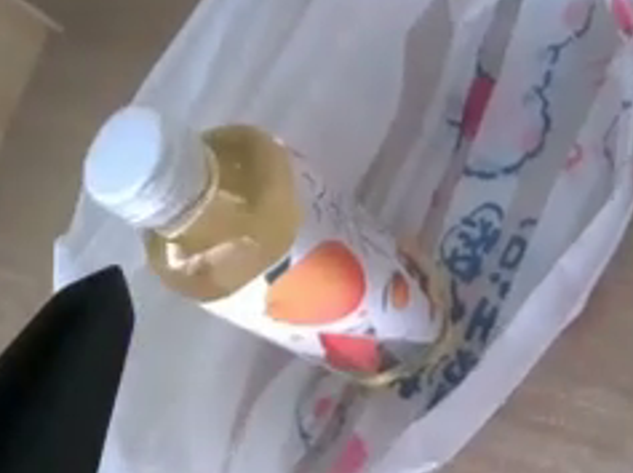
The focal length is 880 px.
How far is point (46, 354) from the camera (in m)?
0.099
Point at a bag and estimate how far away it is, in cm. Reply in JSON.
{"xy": [439, 28], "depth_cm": 45.9}
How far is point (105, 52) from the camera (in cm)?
65.4
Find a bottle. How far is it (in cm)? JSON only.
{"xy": [268, 247], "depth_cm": 31.0}
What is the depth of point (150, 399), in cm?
37.8
